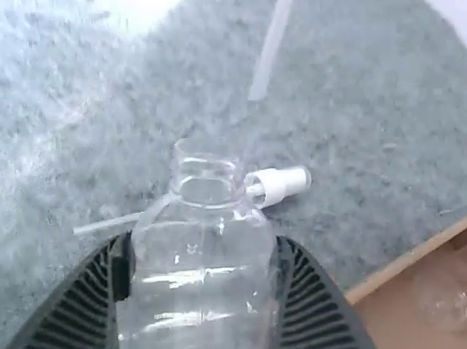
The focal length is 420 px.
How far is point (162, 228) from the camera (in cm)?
12.9
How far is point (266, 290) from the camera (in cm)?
12.8
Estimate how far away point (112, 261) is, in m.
0.12
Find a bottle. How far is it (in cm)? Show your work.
Location: (196, 320)
Opposite edges: (135, 269), (273, 269)
Apparent span = 273 - 135 = 138 px
Real span ≈ 4.1 cm
Distance = focal length · real span / apparent span = 420 · 4.1 / 138 = 12.5 cm
